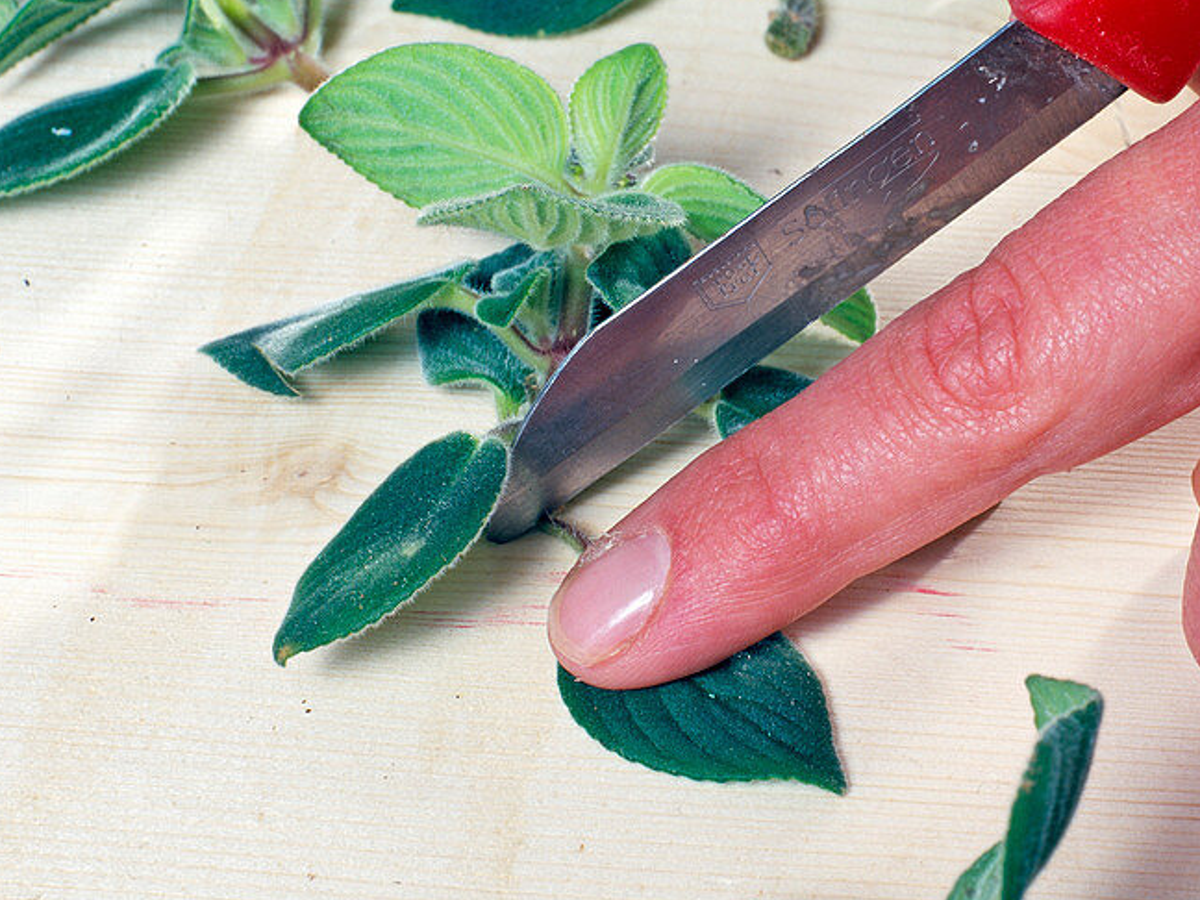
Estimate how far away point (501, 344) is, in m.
0.440
